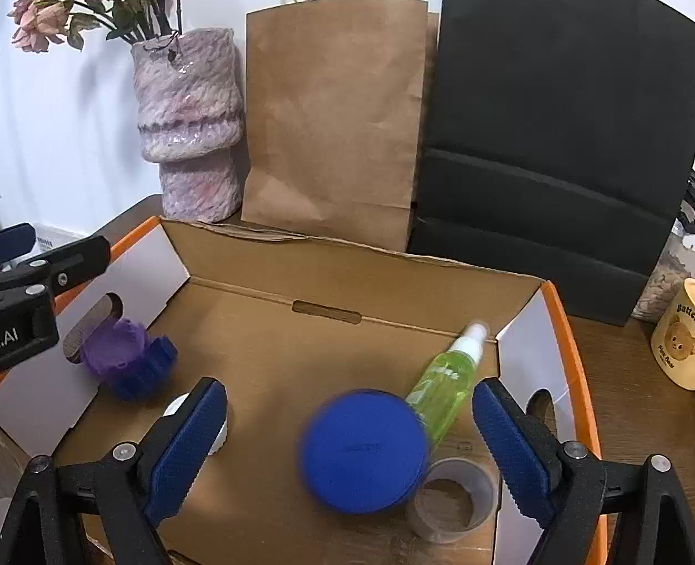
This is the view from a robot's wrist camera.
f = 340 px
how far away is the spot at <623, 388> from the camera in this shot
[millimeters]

Around 214 millimeters.

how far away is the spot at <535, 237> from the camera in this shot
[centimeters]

Around 26.8 centimeters.

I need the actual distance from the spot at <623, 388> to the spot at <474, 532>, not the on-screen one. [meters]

Around 0.191 meters.

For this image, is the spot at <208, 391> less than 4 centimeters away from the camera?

Nope.

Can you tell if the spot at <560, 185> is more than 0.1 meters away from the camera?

Yep.

